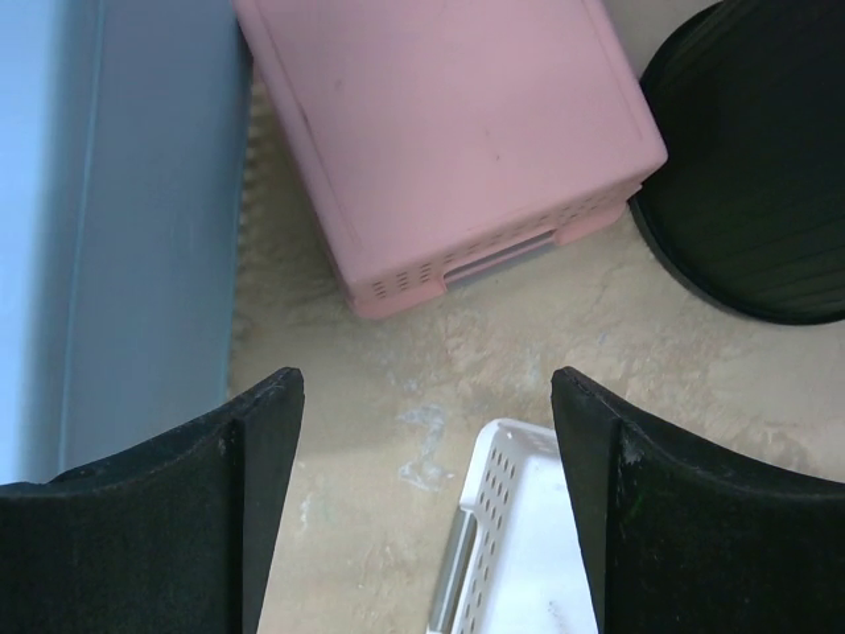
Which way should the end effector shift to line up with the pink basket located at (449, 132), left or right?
right
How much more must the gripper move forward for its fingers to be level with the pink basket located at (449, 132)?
17.1 cm
